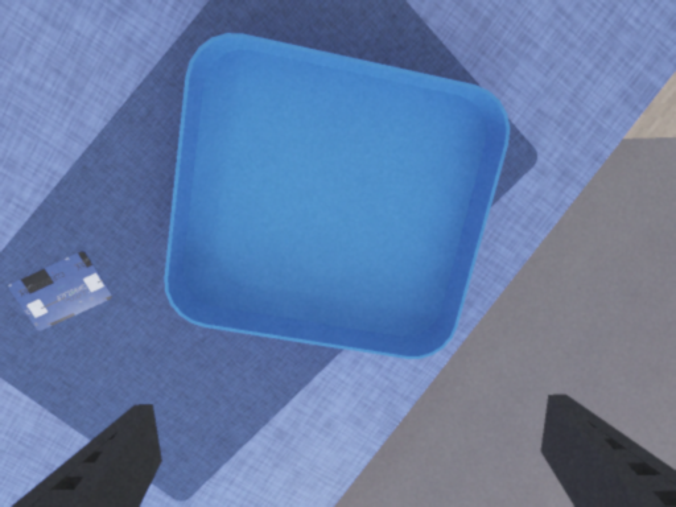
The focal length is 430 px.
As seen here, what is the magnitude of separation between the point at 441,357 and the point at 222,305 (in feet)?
0.78

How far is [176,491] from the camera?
1.611ft

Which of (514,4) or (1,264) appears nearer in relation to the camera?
(514,4)

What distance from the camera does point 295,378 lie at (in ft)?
1.52

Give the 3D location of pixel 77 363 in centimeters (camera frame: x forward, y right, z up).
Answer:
(44.8, -27.1, -11.5)

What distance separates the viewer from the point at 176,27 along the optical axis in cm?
37.7

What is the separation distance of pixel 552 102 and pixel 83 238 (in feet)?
1.53

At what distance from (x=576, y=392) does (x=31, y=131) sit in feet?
2.61

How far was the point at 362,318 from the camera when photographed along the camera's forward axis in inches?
17.60

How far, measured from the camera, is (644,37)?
39.7 centimetres

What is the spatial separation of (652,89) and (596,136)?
0.214ft

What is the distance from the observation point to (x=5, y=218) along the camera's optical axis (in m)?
0.41

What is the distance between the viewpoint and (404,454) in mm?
1006

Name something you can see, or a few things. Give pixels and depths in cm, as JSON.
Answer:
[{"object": "card", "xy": [60, 291], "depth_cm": 42.8}, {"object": "tray", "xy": [329, 197], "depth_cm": 41.5}]

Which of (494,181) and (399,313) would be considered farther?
(399,313)

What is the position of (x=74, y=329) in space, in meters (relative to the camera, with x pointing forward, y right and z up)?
(0.439, -0.268, -0.077)

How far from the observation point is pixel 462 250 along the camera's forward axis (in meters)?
0.42
